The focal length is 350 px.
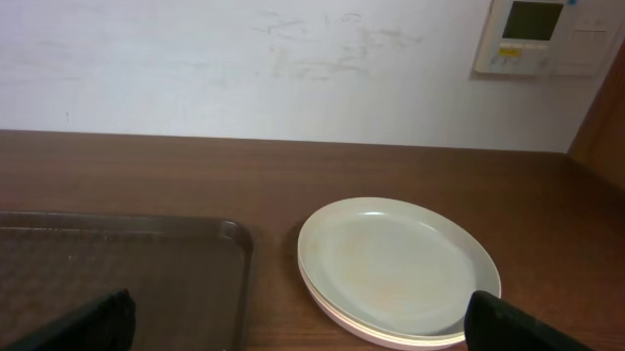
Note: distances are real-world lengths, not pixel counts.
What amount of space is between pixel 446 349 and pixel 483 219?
226mm

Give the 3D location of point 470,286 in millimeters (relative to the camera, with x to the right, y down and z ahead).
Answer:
(149, 105, 330)

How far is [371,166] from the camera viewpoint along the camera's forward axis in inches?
22.09

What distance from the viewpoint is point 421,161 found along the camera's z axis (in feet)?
1.947

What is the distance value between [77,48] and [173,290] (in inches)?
17.47

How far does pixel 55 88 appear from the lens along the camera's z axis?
54.7cm

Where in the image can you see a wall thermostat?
(543, 29)

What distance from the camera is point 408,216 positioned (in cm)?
40.0

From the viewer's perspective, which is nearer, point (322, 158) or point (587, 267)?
point (587, 267)

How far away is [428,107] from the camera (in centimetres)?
62.2

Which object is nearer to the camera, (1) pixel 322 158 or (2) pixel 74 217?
(2) pixel 74 217

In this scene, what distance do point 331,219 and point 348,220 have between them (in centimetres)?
2.2

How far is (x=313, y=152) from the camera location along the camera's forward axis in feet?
1.943

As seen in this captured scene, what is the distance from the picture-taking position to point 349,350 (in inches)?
10.63

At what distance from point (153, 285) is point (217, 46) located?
0.383 meters

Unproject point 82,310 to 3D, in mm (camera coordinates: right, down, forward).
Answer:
(-51, 30, 74)

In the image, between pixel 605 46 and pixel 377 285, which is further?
pixel 605 46

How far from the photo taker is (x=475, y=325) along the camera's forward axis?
9.1cm
